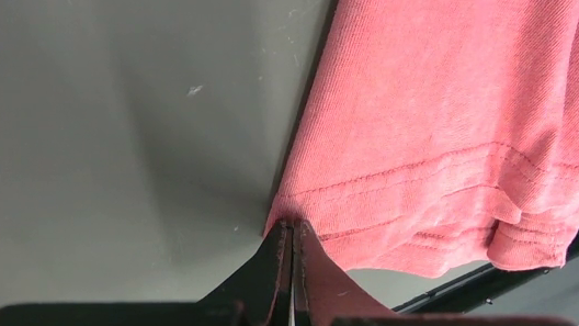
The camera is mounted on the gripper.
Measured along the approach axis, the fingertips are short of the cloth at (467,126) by 3 centimeters.
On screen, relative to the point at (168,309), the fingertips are higher.
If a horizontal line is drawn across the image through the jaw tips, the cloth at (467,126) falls above it.
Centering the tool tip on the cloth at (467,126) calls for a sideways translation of 6 centimeters right.
